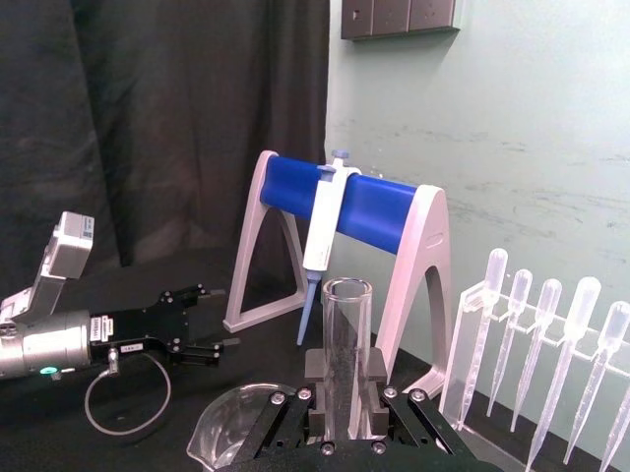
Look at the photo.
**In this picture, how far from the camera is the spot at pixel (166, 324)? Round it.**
43 cm

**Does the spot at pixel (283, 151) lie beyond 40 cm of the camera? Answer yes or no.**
yes

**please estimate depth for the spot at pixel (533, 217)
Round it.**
67 cm

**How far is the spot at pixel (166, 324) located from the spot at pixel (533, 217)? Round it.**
61 cm

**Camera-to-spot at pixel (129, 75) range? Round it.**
70 cm

